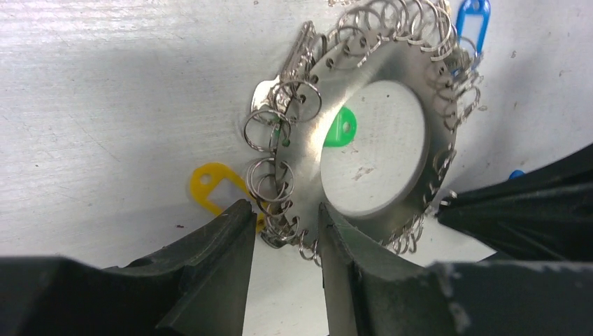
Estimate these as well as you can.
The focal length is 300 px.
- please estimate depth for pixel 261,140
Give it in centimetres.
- 15.3 centimetres
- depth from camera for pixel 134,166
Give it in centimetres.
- 13.0 centimetres
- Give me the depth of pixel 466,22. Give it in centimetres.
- 18.9 centimetres
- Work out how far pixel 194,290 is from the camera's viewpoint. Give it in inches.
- 2.6 inches
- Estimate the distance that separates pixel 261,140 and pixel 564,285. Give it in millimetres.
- 132 millimetres
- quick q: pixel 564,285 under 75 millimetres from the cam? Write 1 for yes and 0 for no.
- 1
